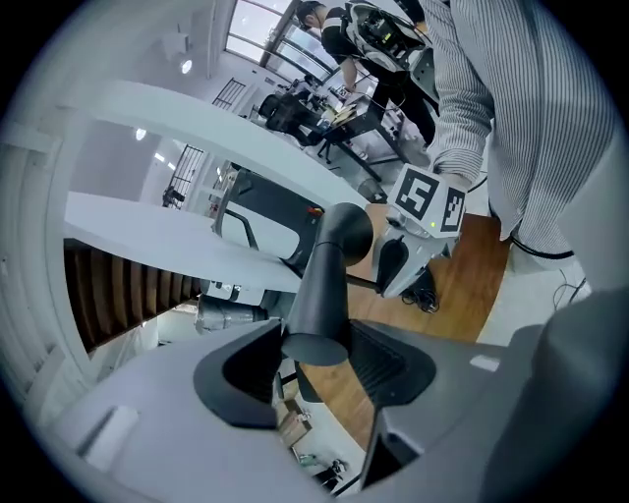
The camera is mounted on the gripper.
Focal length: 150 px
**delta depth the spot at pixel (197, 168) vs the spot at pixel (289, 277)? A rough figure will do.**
328 cm

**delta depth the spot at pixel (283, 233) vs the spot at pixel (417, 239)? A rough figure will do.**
124 cm

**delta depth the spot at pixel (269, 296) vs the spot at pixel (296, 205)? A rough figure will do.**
59 cm

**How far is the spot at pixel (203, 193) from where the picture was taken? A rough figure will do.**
524 cm

